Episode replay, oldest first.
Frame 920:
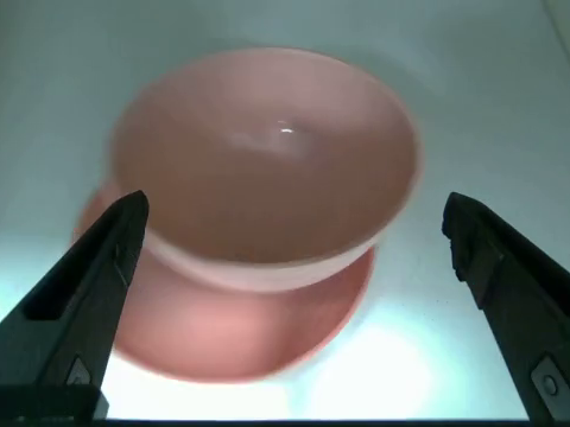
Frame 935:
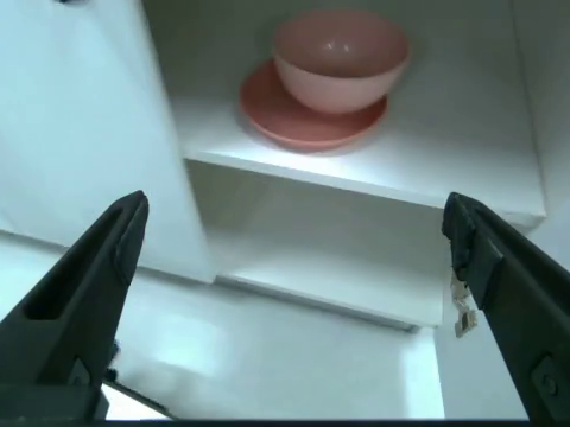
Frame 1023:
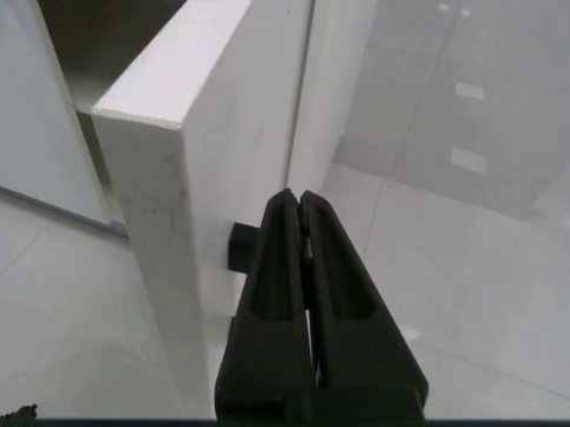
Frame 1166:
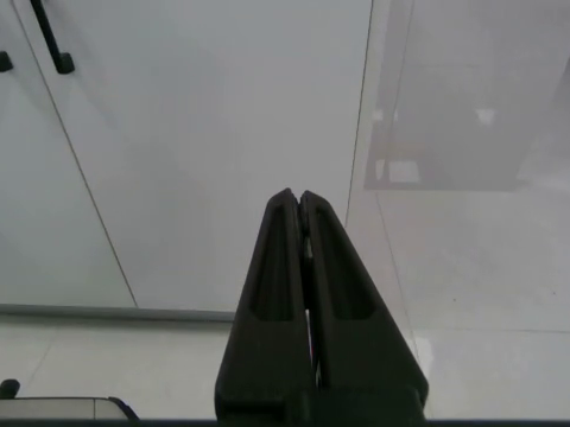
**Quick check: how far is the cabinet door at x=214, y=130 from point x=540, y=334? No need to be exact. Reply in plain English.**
Straight line: 77 centimeters.

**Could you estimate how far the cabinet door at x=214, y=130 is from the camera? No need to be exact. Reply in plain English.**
48 centimeters, roughly.

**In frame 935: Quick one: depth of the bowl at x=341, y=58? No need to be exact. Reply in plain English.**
It's roughly 45 centimeters from the lens.

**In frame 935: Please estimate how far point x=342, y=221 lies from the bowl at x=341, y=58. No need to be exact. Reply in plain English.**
Best guess: 30 centimeters.

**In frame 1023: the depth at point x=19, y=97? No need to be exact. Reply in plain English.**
Its depth is about 65 centimeters.

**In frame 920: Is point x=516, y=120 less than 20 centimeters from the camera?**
no

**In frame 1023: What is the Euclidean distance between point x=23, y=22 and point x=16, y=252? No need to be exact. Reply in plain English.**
Roughly 57 centimeters.

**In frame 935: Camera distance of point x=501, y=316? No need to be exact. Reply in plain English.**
It's roughly 10 centimeters from the lens.

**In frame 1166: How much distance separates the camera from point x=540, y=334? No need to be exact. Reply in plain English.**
About 80 centimeters from the camera.

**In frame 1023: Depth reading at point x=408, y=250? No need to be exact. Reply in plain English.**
Depth: 98 centimeters.

